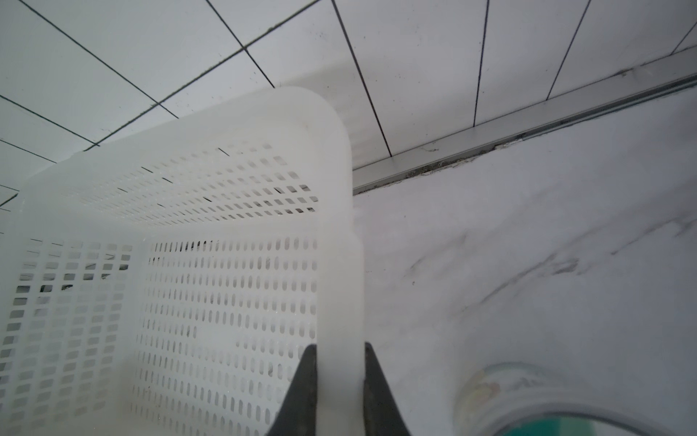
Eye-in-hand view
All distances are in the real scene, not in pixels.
spatial distance the spot at pixel <459, 134> to the spot at pixel <227, 415> = 293 millimeters
the spot at pixel <442, 92> observed depth = 189 millimeters
point-to-point distance the spot at pixel <587, 263>–the spot at pixel <472, 181> = 83 millimeters
the spot at pixel <492, 50> → the spot at pixel <509, 21> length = 17 millimeters
